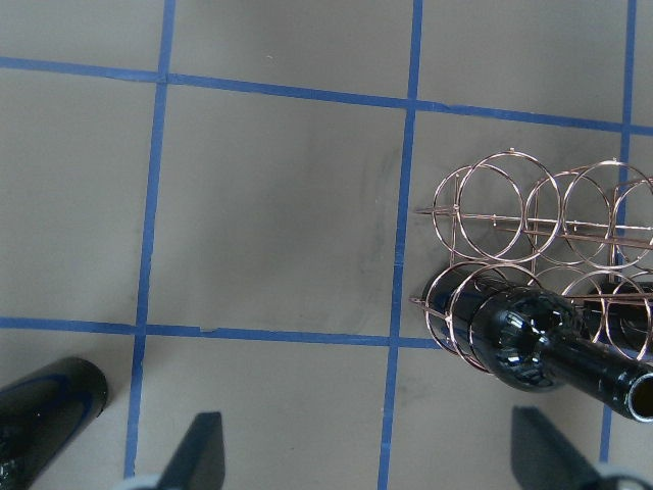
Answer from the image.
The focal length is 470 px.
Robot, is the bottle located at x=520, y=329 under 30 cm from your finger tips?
yes

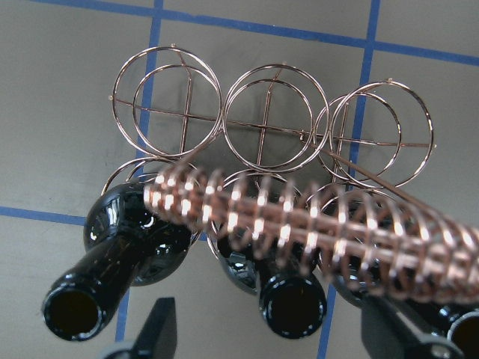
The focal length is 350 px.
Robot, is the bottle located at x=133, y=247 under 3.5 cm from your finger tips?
no

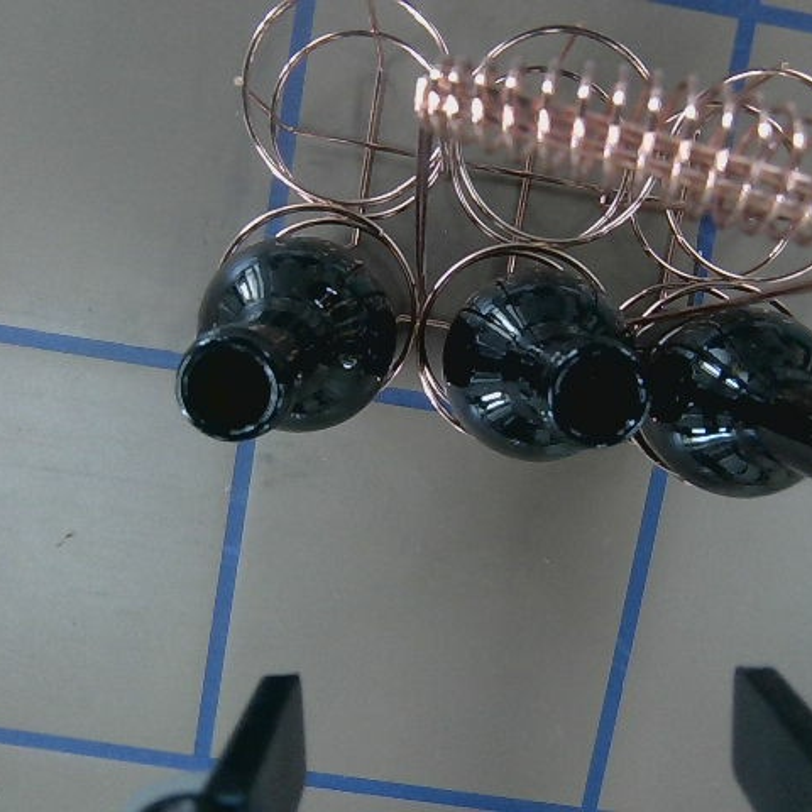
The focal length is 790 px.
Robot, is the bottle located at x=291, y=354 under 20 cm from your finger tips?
yes

